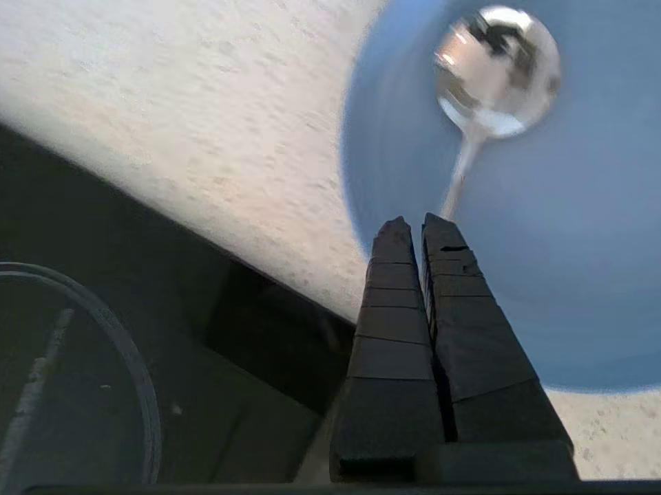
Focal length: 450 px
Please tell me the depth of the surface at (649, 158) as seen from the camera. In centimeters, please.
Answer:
17.2 centimeters.
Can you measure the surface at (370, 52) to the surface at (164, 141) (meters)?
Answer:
0.121 meters.
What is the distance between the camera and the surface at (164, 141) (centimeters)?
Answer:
24.2 centimeters.
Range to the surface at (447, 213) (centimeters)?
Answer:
19.9 centimeters.
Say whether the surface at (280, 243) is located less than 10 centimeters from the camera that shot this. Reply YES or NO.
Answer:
NO.
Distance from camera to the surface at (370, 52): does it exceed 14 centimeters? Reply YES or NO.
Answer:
YES.
